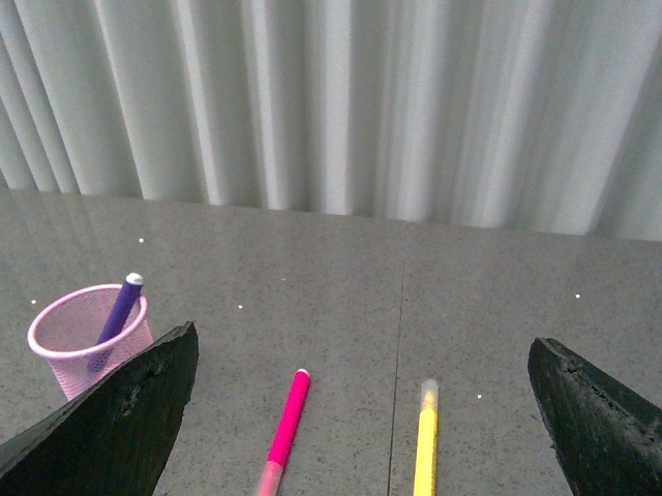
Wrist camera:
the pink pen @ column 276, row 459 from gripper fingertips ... 262 mm
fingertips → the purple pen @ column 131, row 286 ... 301 mm
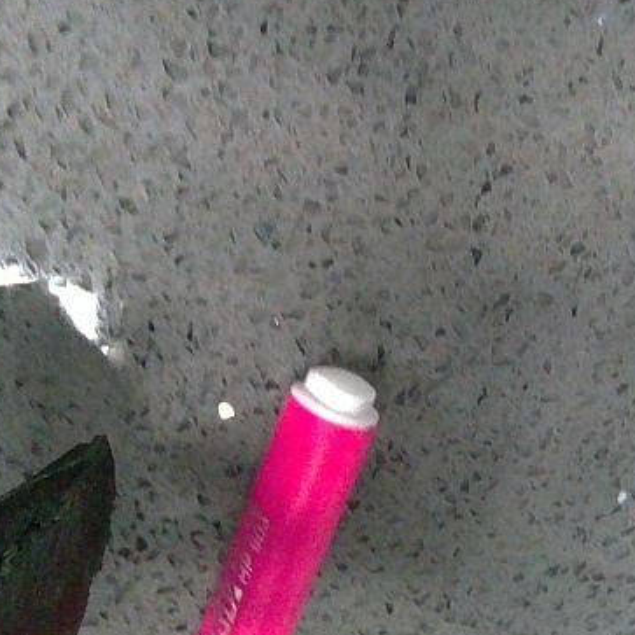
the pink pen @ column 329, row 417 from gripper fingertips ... 13 mm
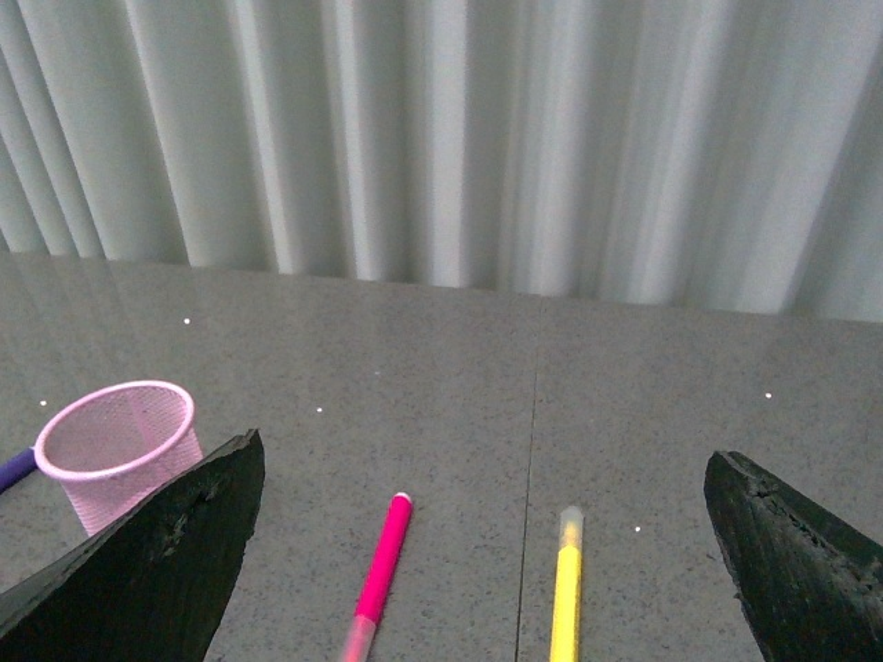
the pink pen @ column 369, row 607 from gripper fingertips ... 267 mm
